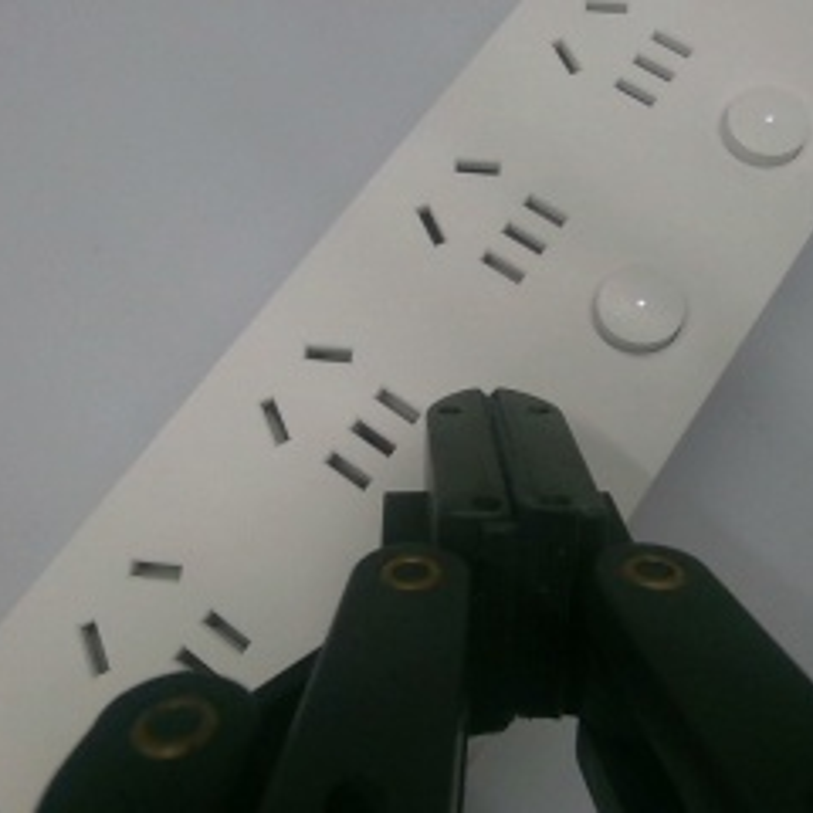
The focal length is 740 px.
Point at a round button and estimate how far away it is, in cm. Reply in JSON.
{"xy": [767, 116], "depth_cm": 12.3}
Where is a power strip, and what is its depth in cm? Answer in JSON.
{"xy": [557, 255], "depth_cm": 11.8}
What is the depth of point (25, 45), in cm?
17.0
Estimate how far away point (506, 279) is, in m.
0.12
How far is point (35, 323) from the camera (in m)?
0.15
